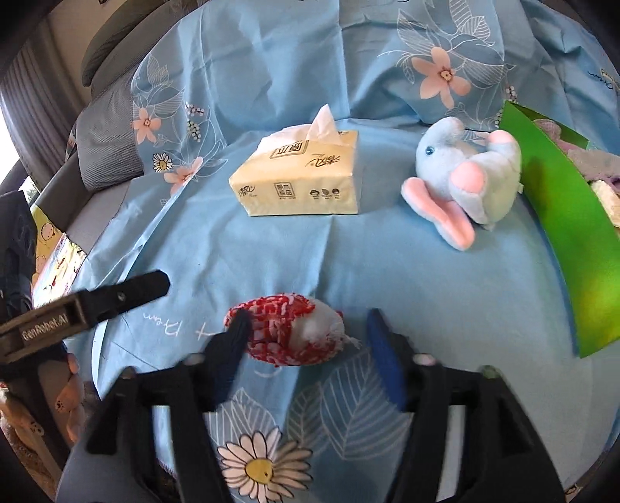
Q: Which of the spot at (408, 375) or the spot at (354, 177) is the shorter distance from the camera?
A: the spot at (408, 375)
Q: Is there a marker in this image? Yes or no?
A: no
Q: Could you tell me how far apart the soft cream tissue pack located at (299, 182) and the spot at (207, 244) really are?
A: 126 millimetres
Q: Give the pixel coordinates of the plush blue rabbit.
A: (470, 182)
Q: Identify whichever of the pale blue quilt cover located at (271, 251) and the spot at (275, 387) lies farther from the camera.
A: the pale blue quilt cover located at (271, 251)
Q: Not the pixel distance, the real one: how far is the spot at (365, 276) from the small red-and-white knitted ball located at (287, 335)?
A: 81 millimetres
